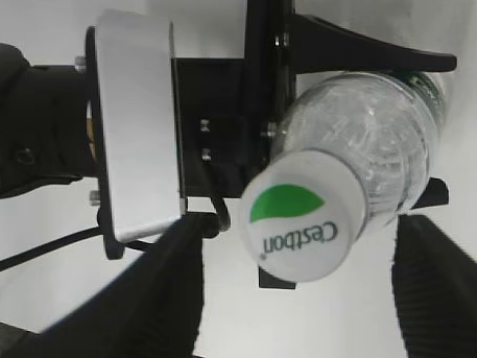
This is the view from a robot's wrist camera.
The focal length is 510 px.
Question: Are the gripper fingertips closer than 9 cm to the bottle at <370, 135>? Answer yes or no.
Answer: Yes.

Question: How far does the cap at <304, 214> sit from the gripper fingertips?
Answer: I estimate 0.9 cm.

